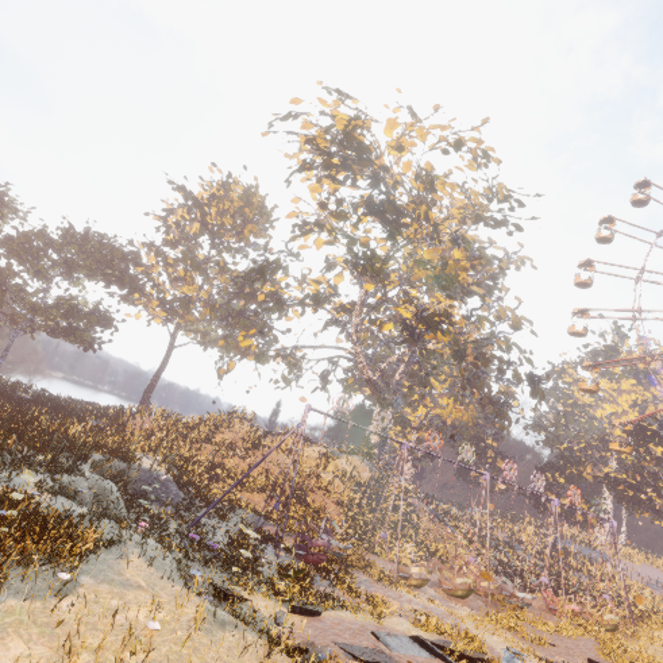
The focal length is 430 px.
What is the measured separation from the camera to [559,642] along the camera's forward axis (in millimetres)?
20831

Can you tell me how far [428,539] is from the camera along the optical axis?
30.2 m

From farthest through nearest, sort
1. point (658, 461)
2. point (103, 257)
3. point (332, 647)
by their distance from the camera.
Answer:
point (658, 461) → point (103, 257) → point (332, 647)

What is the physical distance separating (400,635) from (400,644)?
2.08 feet

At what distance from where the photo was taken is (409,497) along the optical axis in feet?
112

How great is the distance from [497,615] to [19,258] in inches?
1937

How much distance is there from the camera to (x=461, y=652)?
44.6 ft

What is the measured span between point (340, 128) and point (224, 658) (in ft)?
76.0

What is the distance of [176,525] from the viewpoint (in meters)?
17.3

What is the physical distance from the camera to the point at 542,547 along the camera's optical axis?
5483cm

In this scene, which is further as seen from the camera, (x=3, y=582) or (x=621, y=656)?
(x=621, y=656)

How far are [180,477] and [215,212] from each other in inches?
1488

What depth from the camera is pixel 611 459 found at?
8295cm

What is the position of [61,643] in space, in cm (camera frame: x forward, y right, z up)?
(611, -376, -429)

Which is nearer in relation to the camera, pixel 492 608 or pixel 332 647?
pixel 332 647

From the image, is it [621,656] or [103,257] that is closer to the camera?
[621,656]

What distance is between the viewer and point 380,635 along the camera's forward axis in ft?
44.0

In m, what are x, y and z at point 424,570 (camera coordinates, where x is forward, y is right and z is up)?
(21.13, 4.23, -10.95)

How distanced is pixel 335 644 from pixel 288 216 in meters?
24.4

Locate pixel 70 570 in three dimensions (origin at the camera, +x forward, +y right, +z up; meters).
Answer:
(7.68, -4.61, -4.17)

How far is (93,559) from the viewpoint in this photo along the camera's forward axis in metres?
8.78

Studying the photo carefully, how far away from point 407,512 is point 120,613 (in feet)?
87.0

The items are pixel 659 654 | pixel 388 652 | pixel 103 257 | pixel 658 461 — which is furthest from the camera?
pixel 658 461
